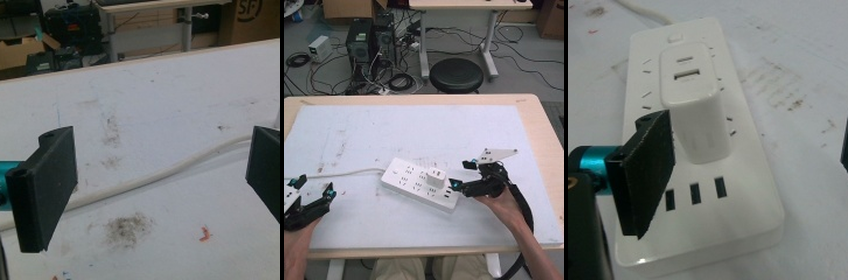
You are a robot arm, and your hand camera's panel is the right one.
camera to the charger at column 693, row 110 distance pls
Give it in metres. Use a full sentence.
Seen from the camera, the charger at column 693, row 110 lies at a depth of 0.118m.
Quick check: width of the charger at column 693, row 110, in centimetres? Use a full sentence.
The breadth of the charger at column 693, row 110 is about 2.4cm.
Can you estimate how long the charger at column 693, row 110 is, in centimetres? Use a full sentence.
The overall length of the charger at column 693, row 110 works out to 6.5cm.
